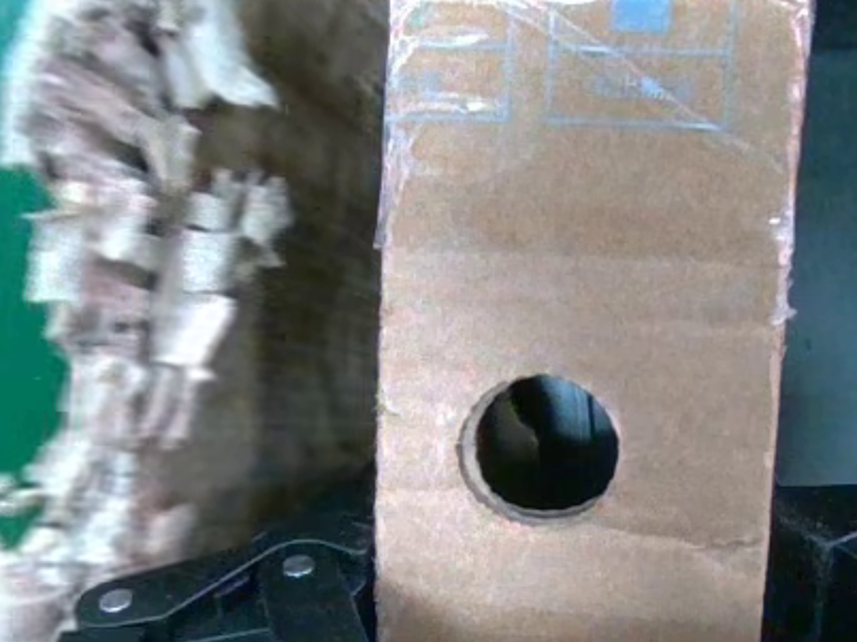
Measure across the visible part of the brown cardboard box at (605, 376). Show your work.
Actual size ~ 5.1 cm
Edge pixels: (380, 370), (776, 382)
Size in the image = sqrt((776 - 380)**2 + (382 - 370)**2) = 396 px
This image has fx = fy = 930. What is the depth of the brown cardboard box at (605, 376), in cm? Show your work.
Depth = focal length * actual size / size in the image = 930 * 5.1 / 396 = 12.0 cm
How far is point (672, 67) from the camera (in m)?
0.113
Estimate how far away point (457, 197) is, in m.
0.118
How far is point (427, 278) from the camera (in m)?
0.120
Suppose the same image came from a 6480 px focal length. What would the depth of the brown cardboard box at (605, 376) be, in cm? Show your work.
Depth = focal length * actual size / size in the image = 6480 * 5.1 / 396 = 83.5 cm
